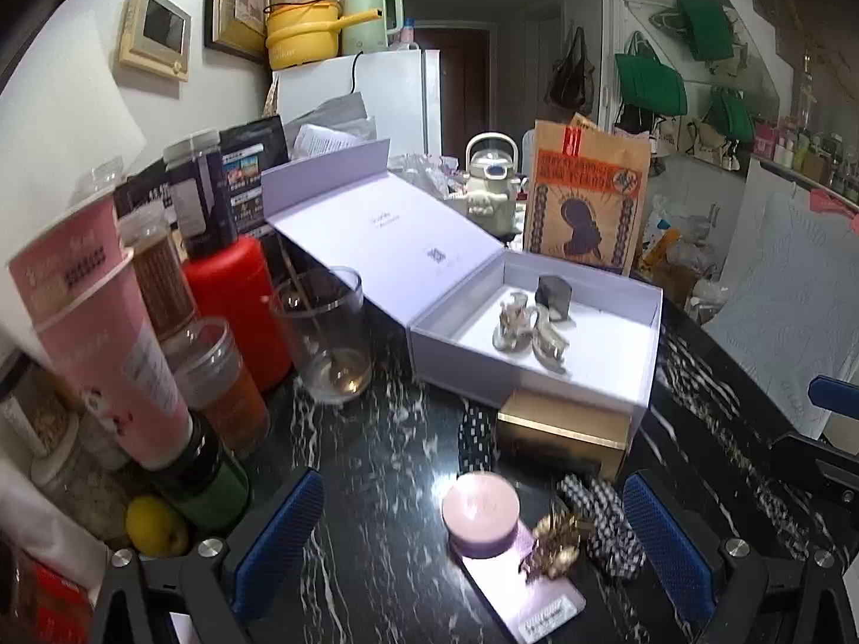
Does the pink round jar at (481, 515) measure wider than 65 mm across? Answer yes or no.
Answer: no
The brown paper bag at (584, 201) and the red canister at (235, 308): which is further from the camera? Tell me briefly.
Answer: I think the brown paper bag.
